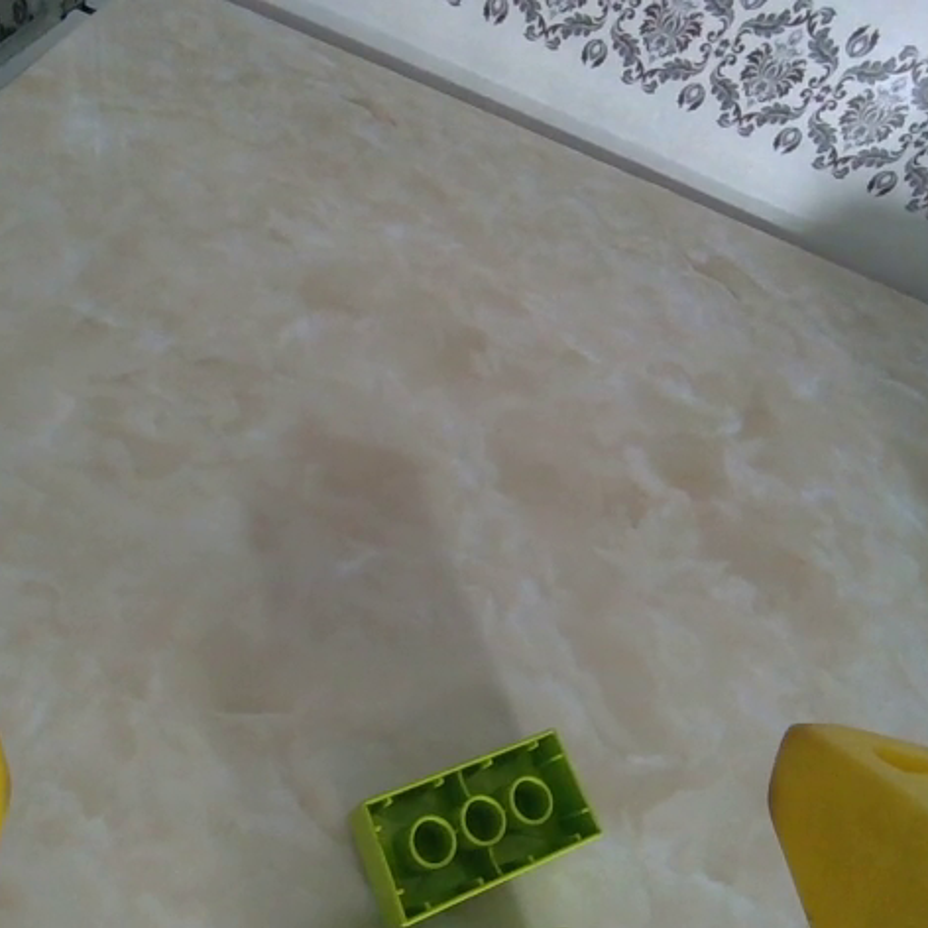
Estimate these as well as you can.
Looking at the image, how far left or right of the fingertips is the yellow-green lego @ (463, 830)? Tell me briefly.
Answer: Approximately 21 millimeters to the right.
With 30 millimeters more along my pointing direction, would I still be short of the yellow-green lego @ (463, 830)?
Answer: Yes.
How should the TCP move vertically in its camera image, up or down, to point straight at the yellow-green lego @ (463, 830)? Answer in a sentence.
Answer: The answer is down.
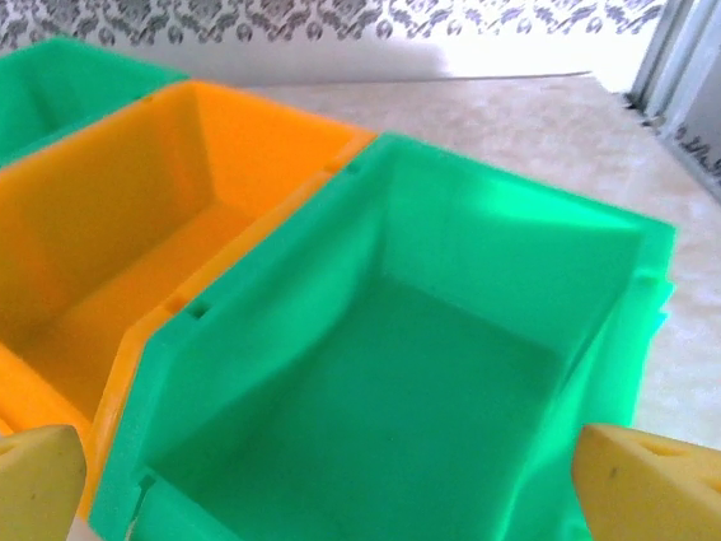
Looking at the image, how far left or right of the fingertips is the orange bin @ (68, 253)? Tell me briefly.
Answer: Approximately 124 millimeters to the left.
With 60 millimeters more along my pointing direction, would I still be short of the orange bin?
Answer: Yes.
